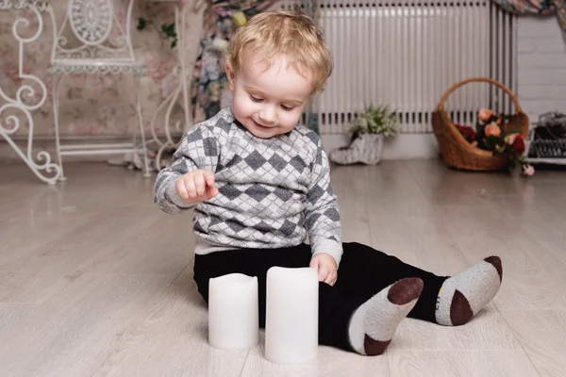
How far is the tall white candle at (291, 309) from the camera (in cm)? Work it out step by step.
Endpoints: (291, 268), (291, 364)
Physical span ≈ 14.5 cm
Apparent span = 364 - 268 = 96 px
Focal length ≈ 830 px
Depth = focal length · physical span / apparent span = 830 · 14.5 / 96 = 125.4 cm
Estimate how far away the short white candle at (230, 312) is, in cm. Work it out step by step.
Endpoints: (233, 273), (233, 350)
Physical span ≈ 12.1 cm
Apparent span = 350 - 273 = 77 px
Depth = focal length · physical span / apparent span = 830 · 12.1 / 77 = 130.4 cm
